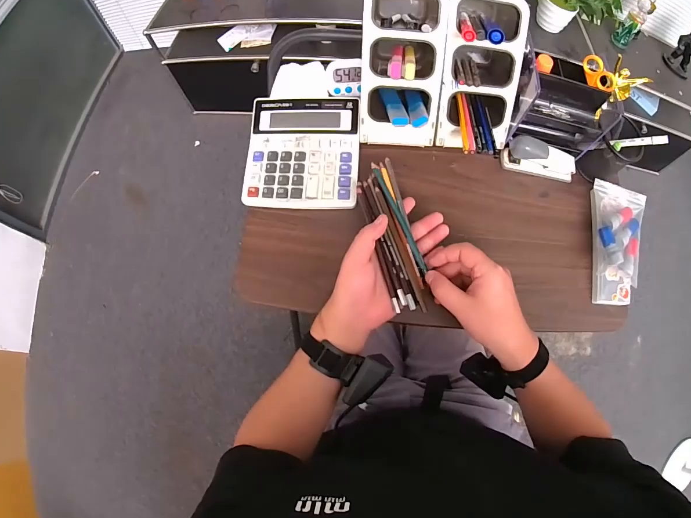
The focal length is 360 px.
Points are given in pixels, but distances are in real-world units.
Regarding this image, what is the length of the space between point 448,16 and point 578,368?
129.4 cm

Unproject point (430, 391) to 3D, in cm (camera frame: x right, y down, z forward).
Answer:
(13.4, 21.9, 54.6)

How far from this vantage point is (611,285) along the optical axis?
425 millimetres

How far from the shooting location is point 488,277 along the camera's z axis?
0.370m

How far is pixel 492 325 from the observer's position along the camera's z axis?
1.181ft

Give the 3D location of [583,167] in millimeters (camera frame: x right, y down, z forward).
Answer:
(392, -142, 481)

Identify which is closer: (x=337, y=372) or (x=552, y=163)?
(x=337, y=372)

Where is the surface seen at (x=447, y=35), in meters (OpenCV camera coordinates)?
(0.126, -0.275, 0.368)

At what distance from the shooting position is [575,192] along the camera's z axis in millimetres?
469

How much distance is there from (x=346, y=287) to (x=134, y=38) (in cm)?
192.9

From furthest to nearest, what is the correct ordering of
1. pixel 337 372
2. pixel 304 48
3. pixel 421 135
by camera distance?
pixel 304 48
pixel 421 135
pixel 337 372

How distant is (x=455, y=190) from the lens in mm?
477

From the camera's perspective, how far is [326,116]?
48.1 centimetres

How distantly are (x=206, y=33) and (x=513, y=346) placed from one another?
1314mm

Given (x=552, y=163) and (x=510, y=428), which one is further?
(x=510, y=428)

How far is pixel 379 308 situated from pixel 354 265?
6.3 centimetres

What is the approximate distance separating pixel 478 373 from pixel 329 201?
0.953ft

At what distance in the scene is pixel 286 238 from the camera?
1.553 ft

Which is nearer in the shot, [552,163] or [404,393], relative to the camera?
[552,163]

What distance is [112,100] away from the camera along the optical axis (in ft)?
4.754

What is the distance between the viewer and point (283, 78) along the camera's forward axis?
51.4 cm

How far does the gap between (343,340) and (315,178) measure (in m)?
0.213

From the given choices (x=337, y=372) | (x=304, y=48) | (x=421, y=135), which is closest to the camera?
(x=337, y=372)
